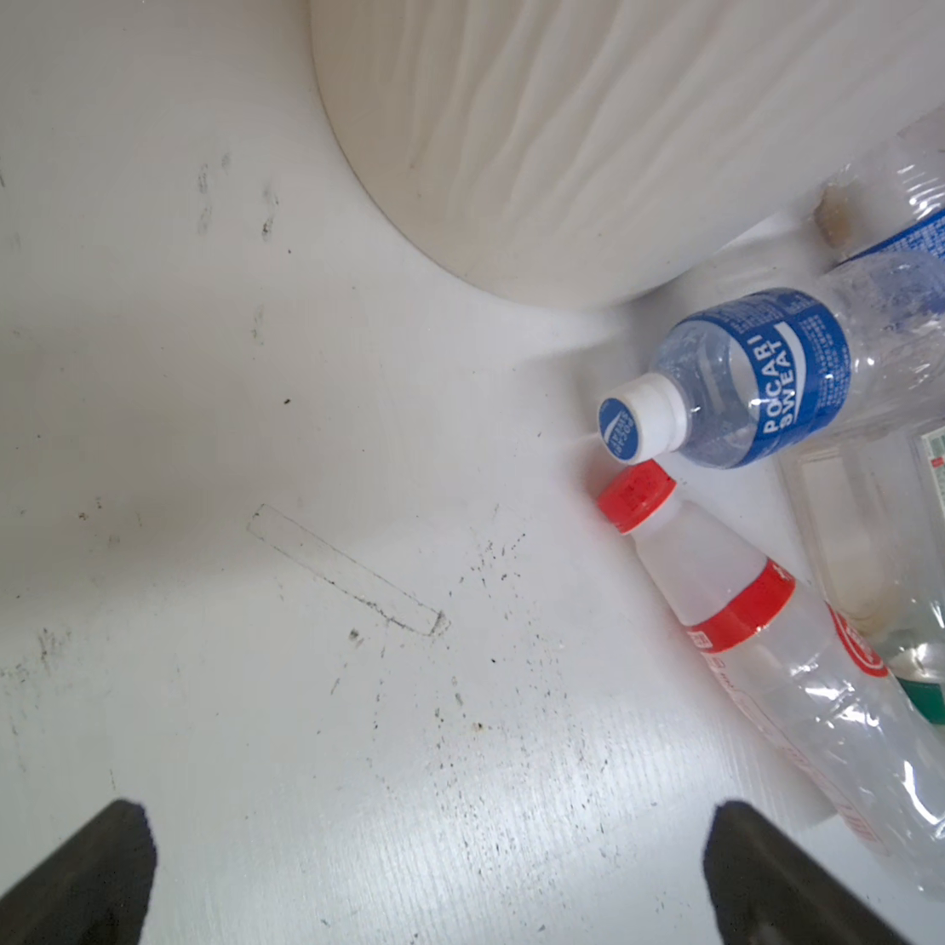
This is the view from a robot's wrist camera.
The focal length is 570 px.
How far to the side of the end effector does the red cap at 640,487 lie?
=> right by 8.5 centimetres
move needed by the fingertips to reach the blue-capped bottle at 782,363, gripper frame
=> right by 13.0 centimetres, up by 3.8 centimetres, forward by 14.9 centimetres
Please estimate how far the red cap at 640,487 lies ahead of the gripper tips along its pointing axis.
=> 14.9 centimetres
